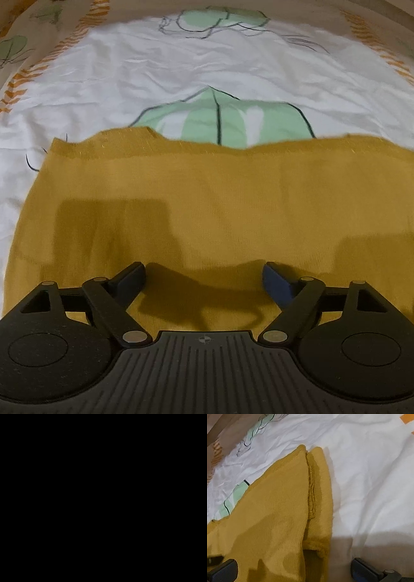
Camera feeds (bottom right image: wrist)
The surface at (x=208, y=539) sits 0.324 metres from the camera.
The narrower strip seen at (x=322, y=492) and the bare bedsheet seen at (x=375, y=465) are 0.056 metres apart.
The distance from the surface at (x=385, y=435) to the surface at (x=390, y=459) is 0.036 metres.
The distance between the lens and the bare bedsheet seen at (x=375, y=465) is 0.148 metres.
